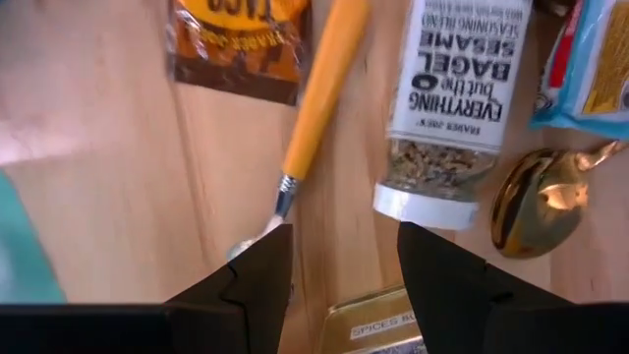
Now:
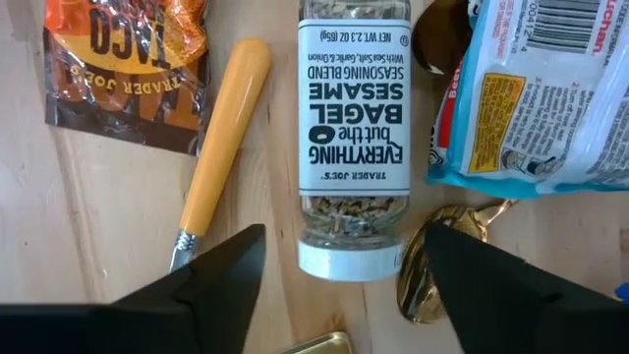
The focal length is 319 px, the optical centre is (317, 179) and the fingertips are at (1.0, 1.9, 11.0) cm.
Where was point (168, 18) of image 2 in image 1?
out of view
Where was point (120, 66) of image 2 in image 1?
[231, 22]
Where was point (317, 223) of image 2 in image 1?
[400, 167]
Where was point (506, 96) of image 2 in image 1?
out of view
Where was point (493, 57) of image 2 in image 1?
out of view
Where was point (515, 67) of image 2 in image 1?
out of view
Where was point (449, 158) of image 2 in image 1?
[561, 99]
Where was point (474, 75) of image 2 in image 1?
[602, 5]
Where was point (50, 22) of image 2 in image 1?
out of view
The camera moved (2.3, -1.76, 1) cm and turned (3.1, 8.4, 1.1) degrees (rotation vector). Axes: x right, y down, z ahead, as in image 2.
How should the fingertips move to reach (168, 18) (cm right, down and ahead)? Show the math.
In image 1: out of view, so can't triangulate
Depth ~ 14.0 cm
Right of the camera = (x - centre x) * depth / focal length = (168 - 317) * 14.0 / 319 = -6.5 cm
Down from the camera = (y - centre y) * depth / focal length = (18 - 179) * 14.0 / 319 = -7.1 cm
From the fingertips = (right, down, depth) - fingertips = (-6.5, -7.1, 14.0) - (1.0, 1.9, 11.0) = (-7.5, -9.0, 3.0) cm
Would closing now pinch that exact spot? no
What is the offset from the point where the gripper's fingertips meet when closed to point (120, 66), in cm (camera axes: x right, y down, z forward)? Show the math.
In image 1: (231, 22)
Lens distortion: small
With the camera's turn undone = (231, 22) rotated by (-3.1, -8.4, -1.1) degrees = (178, 38)
Parallax in x = 178 - 120 = 58 px
Pixels from centre = 178 - 317 = -139 px
Depth = (focal length * move right - pixels from centre * move ahead) / parallax = (319 * 2.3 - (-139) * 1) / 58 = (733.7 - (-139)) / 58 = 872.7 / 58 = 15.0 cm
Right of the camera = (x - centre x) * depth / focal length = (120 - 317) * 15.0 / 319 = -9.3 cm
Down from the camera = (y - centre y) * depth / focal length = (66 - 179) * 15.0 / 319 = -5.3 cm
From the fingertips = (right, down, depth) - fingertips = (-9.3, -5.3, 15.0) - (1.0, 1.9, 11.0) = (-10.3, -7.2, 4.0) cm
Would closing now pinch that exact spot? no
